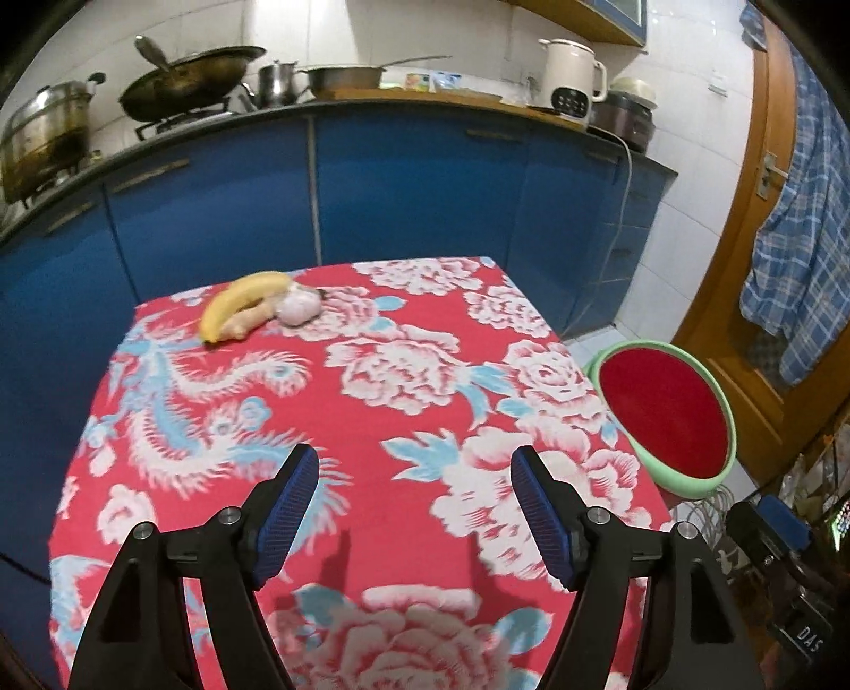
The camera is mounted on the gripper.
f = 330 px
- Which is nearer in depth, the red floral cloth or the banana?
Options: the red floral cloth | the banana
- the red floral cloth
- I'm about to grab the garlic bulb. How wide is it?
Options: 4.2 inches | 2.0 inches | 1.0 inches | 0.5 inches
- 2.0 inches
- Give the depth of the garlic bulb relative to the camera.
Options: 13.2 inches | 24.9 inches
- 13.2 inches
